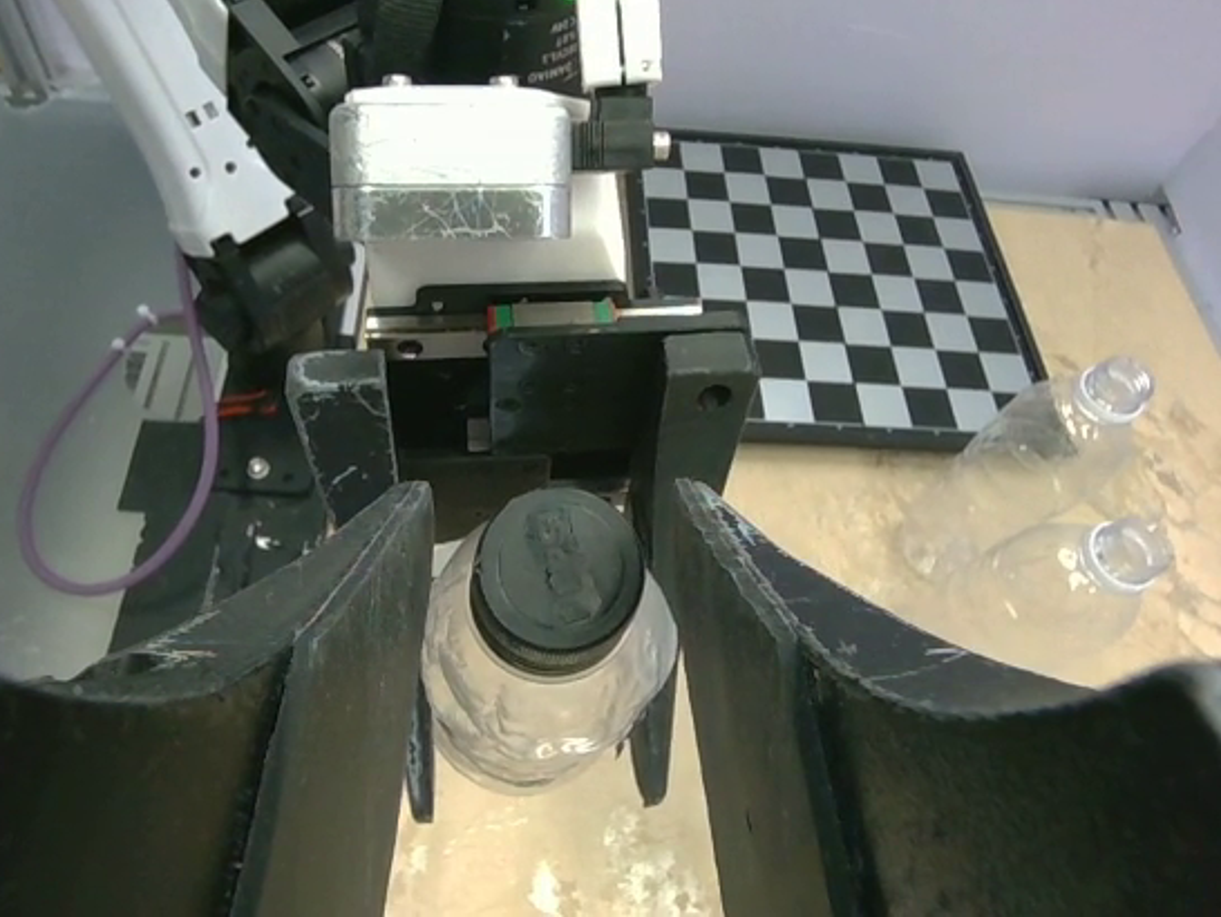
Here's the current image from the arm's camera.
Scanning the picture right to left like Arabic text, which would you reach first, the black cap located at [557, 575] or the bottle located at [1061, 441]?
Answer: The bottle
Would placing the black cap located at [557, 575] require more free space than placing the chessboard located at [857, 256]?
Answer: No
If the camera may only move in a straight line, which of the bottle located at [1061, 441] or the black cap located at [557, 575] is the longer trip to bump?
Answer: The bottle
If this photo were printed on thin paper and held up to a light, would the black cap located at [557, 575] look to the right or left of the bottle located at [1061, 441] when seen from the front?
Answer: Left
